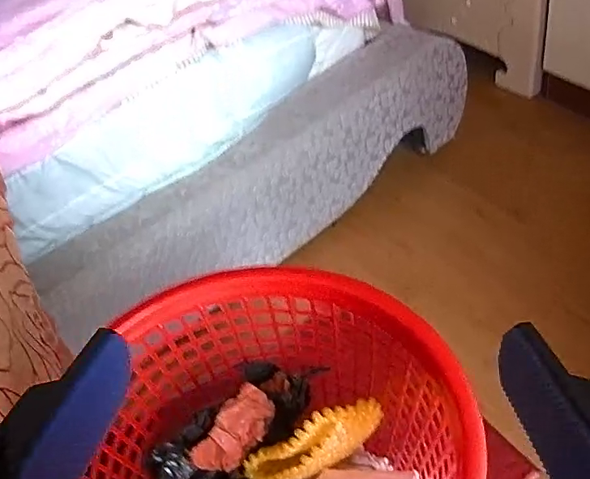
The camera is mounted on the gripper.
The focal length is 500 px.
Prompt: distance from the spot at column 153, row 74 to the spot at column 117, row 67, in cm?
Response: Around 6.1 cm, point to point.

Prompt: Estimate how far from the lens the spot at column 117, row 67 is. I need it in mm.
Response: The spot at column 117, row 67 sits about 728 mm away.

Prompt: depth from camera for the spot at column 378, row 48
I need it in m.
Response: Around 1.003 m.

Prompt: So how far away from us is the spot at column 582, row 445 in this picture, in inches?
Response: It's 2.8 in away.

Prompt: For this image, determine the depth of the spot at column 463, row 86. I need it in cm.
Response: About 110.3 cm from the camera.

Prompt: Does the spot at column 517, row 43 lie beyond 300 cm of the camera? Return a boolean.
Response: False

